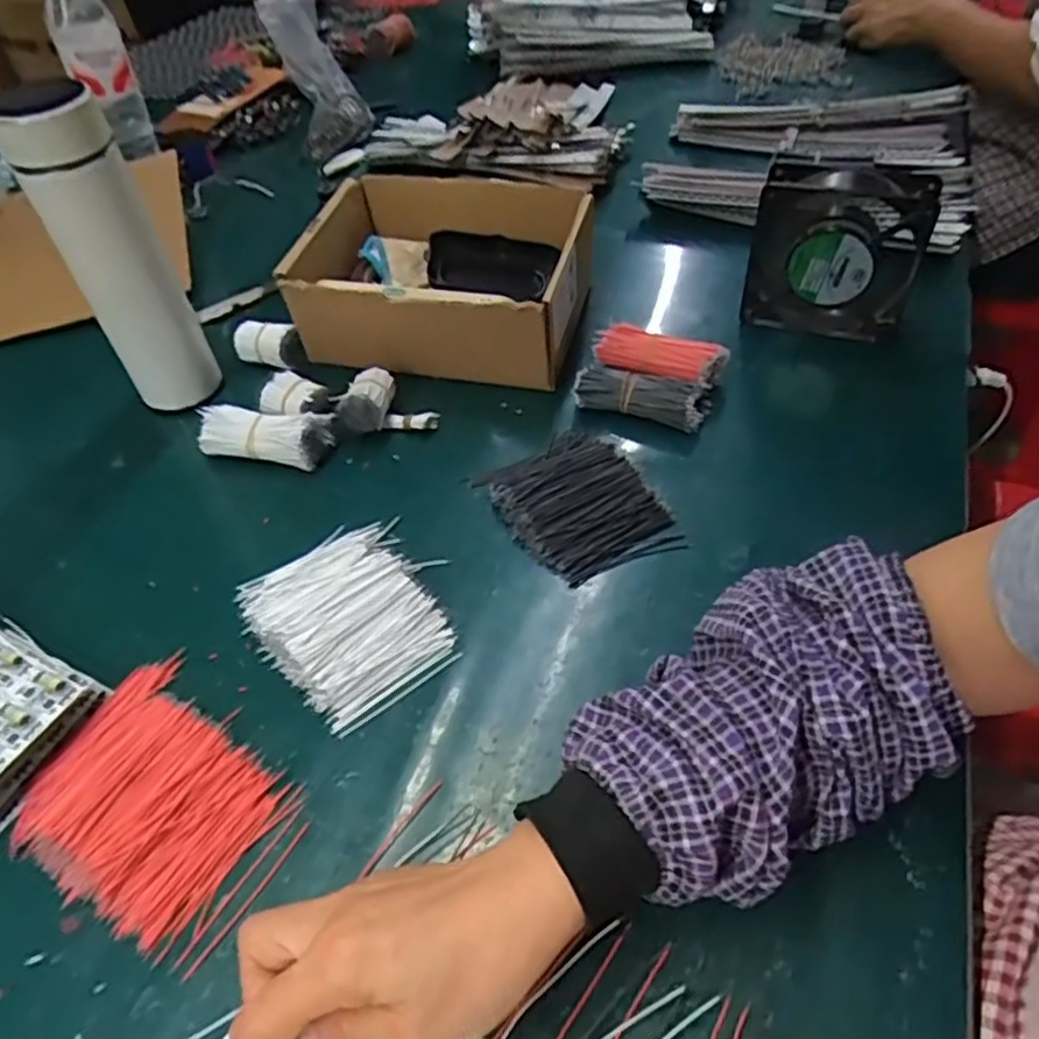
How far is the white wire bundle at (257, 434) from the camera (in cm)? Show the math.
Edges: (199, 431), (335, 445)
Physical size ≈ 10.0 cm
Size in pixels = √((335 − 199)² + (445 − 431)²) = 137 px
Focal length ≈ 740 px
Distance from the camera = focal length × physical size / size in pixels = 740 × 10.0 / 137 = 54.0 cm
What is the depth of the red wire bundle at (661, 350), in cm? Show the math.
Edges: (596, 340), (723, 368)
Physical size ≈ 9.9 cm
Size in pixels = √((723 − 596)² + (368 − 340)²) = 130 px
Distance from the camera = focal length × physical size / size in pixels = 740 × 9.9 / 130 = 56.4 cm
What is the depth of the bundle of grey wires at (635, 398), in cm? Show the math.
Edges: (574, 382), (708, 412)
Physical size ≈ 10.2 cm
Size in pixels = √((708 − 574)² + (412 − 382)²) = 137 px
Distance from the camera = focal length × physical size / size in pixels = 740 × 10.2 / 137 = 55.1 cm
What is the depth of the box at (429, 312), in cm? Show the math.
Edges: (275, 267), (585, 306)
Physical size ≈ 26.1 cm
Size in pixels = √((585 − 275)² + (306 − 267)²) = 312 px
Distance from the camera = focal length × physical size / size in pixels = 740 × 26.1 / 312 = 61.9 cm
